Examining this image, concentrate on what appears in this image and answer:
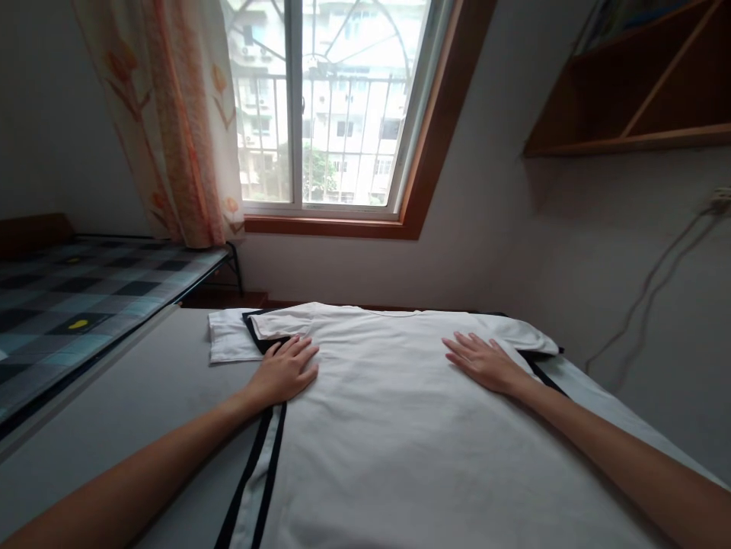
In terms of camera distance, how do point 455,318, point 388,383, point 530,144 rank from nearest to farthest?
point 388,383, point 455,318, point 530,144

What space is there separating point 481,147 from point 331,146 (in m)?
6.713

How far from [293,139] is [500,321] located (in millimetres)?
1167

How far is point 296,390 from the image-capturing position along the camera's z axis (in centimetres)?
34.7

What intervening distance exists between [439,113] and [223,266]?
120.7 cm

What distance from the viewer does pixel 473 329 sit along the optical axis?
1.865 ft

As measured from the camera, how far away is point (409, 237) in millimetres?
1263

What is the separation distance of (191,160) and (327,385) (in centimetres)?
109.5

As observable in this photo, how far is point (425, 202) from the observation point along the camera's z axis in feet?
3.812

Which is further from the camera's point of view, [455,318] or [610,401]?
[455,318]

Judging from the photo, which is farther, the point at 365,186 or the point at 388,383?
the point at 365,186

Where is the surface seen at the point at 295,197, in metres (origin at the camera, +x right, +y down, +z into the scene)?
(-0.354, -0.513, 1.167)

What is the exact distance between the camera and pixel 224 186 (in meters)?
0.996

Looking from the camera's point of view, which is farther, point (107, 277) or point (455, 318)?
point (107, 277)

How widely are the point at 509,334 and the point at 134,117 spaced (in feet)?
4.748

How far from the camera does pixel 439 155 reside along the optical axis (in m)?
1.058

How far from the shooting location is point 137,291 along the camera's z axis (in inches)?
27.53

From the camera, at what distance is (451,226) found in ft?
4.023

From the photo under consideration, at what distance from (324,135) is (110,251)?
720.5 cm

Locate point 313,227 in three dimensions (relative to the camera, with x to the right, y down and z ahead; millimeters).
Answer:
(-265, -312, 1180)

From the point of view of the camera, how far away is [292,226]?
1163 mm

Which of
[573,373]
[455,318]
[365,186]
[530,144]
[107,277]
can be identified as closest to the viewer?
[573,373]

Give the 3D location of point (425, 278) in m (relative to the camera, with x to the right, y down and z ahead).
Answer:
(0.315, 0.030, 1.378)
